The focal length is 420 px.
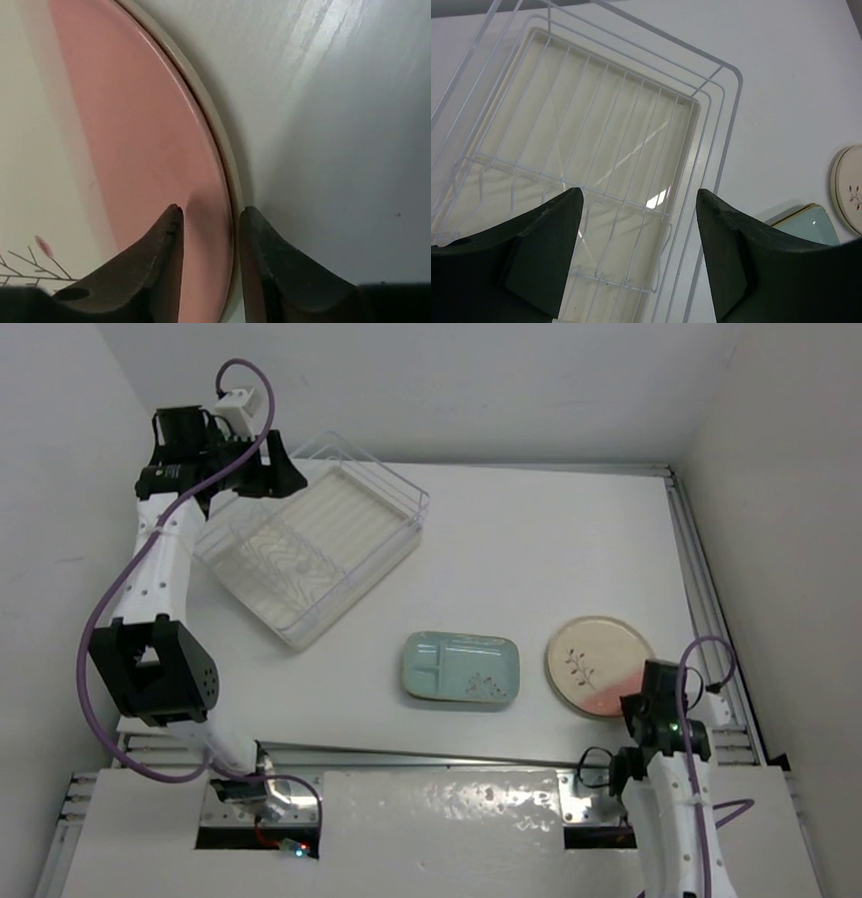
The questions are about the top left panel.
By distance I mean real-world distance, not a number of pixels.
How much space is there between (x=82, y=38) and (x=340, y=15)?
9.3 cm

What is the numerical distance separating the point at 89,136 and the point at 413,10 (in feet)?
0.42

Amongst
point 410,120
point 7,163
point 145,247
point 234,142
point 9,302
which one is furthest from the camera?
point 7,163

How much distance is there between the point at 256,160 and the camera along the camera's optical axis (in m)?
0.15

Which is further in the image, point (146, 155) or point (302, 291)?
point (146, 155)

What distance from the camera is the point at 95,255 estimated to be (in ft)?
0.65

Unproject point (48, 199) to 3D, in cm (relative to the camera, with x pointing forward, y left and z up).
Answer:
(20.0, 7.9, -1.8)

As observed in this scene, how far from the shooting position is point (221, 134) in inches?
5.98

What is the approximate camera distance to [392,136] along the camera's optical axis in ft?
0.44

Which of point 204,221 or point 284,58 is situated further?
point 204,221

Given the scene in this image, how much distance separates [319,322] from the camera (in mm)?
44

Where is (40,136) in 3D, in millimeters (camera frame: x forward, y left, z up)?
(186, 78, 11)

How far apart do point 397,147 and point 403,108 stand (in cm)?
1.3

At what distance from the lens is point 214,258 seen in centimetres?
16.7

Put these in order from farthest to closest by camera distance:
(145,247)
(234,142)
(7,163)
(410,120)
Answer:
(7,163)
(234,142)
(410,120)
(145,247)

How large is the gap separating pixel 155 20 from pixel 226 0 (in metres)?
0.03

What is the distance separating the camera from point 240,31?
14.2cm

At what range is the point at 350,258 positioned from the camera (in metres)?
0.15

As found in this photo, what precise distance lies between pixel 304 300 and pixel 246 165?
9.0cm

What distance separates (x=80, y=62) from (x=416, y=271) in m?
0.14

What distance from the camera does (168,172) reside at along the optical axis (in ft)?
0.54

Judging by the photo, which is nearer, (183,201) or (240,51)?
(240,51)

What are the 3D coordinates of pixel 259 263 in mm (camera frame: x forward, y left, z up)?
(93, -10, -22)
